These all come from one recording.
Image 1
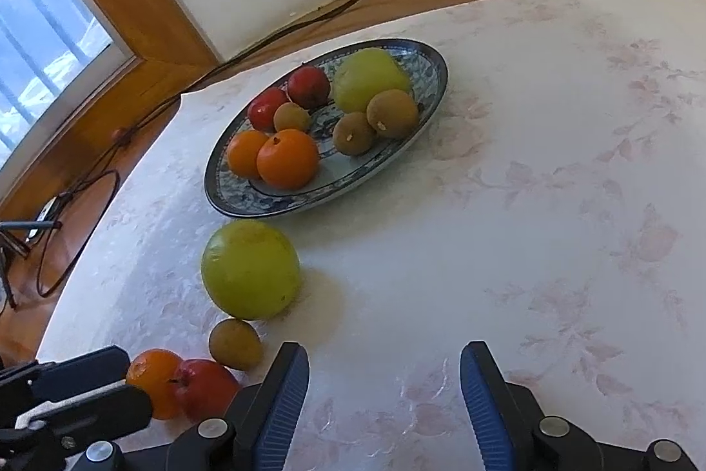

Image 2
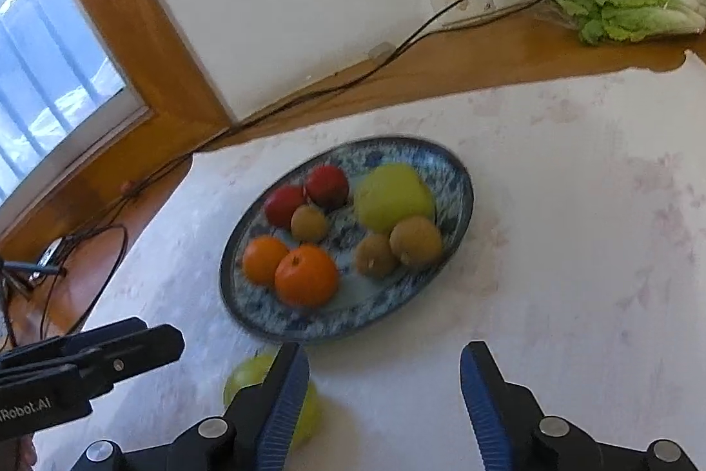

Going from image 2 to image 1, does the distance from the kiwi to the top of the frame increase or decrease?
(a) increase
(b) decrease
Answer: (b)
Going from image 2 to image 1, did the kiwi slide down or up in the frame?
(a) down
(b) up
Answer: (b)
